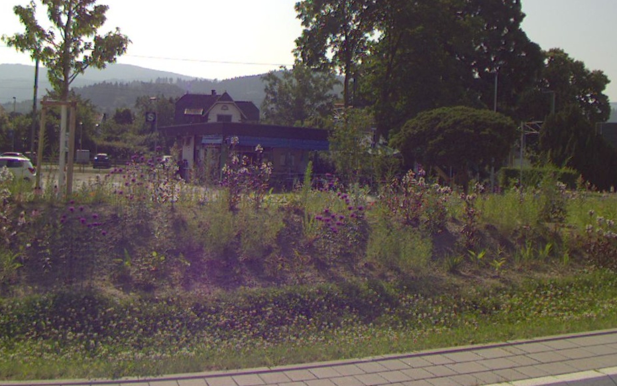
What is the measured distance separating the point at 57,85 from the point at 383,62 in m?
35.7

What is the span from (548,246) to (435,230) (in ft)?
5.05

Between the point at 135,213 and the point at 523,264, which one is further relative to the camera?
the point at 523,264

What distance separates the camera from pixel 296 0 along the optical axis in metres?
44.3

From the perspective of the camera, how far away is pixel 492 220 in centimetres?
938

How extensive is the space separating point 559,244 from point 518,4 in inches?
1960

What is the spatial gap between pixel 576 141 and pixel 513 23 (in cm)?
1503

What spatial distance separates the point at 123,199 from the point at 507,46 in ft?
163

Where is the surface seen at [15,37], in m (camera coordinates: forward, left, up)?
(12.10, 5.82, 2.96)

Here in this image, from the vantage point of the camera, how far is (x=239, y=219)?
7327 mm

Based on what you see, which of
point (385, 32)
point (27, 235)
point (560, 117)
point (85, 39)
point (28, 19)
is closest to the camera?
point (27, 235)

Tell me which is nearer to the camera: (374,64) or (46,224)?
(46,224)

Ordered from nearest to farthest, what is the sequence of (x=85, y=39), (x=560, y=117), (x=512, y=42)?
(x=85, y=39) < (x=512, y=42) < (x=560, y=117)

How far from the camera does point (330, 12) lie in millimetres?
43048

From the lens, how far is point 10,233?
6.63 m

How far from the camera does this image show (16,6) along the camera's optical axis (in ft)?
38.0

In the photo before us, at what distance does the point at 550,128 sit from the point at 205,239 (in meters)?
64.9

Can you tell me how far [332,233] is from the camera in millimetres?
7088

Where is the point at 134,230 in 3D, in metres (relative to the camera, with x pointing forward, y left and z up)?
(7.00, 1.90, -0.40)

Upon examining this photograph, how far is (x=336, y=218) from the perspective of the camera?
700cm

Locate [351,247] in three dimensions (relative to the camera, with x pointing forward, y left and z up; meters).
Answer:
(7.72, -0.46, -0.59)

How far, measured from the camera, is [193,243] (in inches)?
275

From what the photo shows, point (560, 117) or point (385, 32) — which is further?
point (560, 117)
